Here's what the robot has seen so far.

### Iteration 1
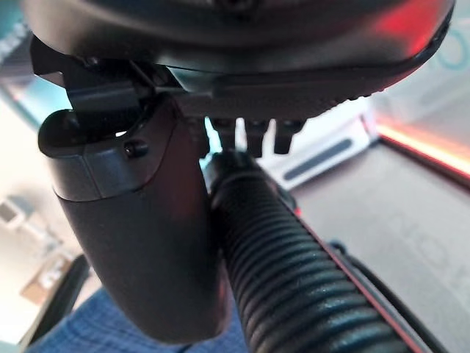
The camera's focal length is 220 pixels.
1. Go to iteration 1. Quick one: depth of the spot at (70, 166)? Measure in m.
0.053
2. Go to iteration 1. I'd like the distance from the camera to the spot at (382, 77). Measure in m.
0.058

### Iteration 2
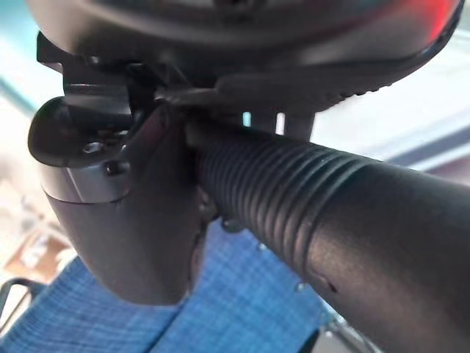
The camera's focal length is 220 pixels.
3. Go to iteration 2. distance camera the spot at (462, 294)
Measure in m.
0.032
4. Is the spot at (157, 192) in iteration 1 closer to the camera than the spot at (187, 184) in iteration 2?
Yes.
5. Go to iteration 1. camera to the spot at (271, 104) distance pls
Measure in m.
0.072
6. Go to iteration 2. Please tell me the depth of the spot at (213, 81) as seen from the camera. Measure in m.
0.058
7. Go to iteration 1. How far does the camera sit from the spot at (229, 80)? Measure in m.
0.060
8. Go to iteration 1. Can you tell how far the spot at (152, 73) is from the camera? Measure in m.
0.060
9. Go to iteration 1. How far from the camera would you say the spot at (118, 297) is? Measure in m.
0.072
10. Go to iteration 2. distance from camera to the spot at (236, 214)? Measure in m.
0.072
